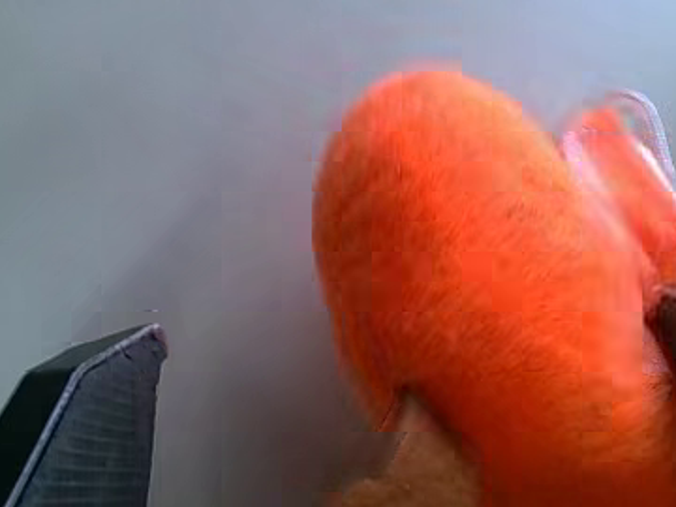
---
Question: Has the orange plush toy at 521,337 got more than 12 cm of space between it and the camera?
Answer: nope

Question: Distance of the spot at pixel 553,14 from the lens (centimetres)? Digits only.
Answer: 16.3

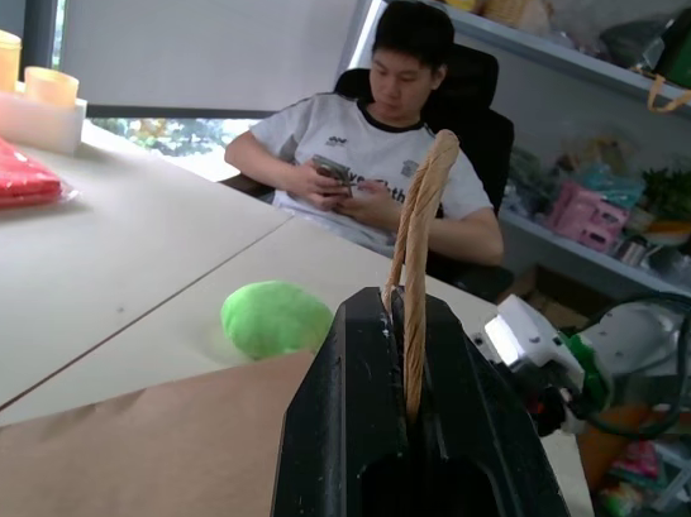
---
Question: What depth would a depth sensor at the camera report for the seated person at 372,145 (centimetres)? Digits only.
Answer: 114.1

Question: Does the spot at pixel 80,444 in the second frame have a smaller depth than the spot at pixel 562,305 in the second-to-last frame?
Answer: nope

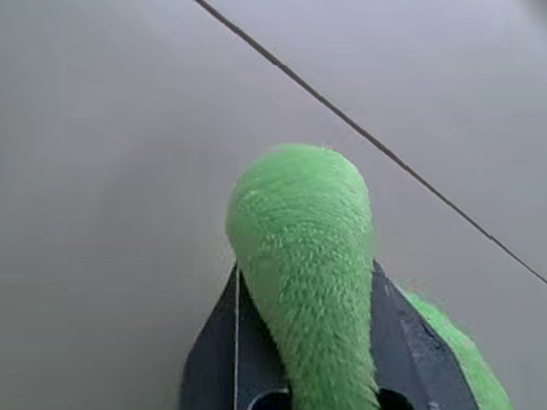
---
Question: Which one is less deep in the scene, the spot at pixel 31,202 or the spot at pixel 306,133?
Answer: spot at pixel 31,202

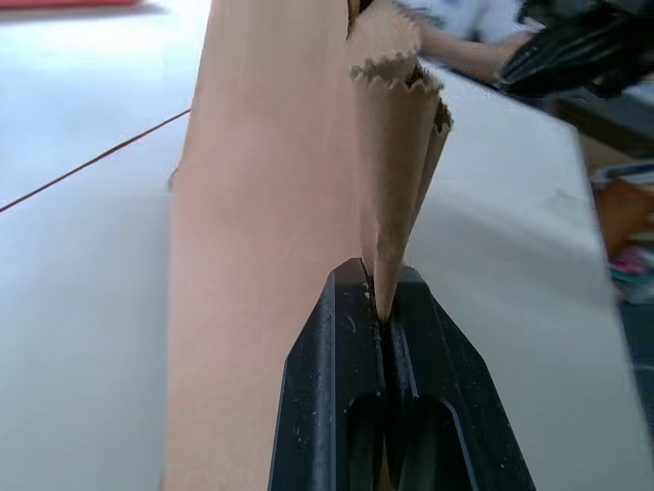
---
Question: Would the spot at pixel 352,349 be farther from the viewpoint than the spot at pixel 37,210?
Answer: nope

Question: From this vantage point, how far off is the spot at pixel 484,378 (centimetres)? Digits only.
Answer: 6.1

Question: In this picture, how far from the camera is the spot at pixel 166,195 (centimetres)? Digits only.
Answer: 25.2

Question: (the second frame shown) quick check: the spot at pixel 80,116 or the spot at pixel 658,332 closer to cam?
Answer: spot at pixel 658,332

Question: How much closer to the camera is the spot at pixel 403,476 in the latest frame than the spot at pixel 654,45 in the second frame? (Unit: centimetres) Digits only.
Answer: 121.5

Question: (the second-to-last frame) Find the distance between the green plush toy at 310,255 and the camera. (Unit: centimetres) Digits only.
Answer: 7.0

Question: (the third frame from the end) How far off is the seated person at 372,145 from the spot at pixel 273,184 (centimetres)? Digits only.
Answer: 23.9

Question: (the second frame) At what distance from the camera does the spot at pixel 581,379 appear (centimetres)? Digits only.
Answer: 31.7

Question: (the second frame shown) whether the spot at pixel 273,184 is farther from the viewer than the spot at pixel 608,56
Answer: nope

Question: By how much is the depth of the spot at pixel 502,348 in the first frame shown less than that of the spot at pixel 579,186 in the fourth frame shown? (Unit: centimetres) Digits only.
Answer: 37.8

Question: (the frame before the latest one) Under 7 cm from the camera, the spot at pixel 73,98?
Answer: nope

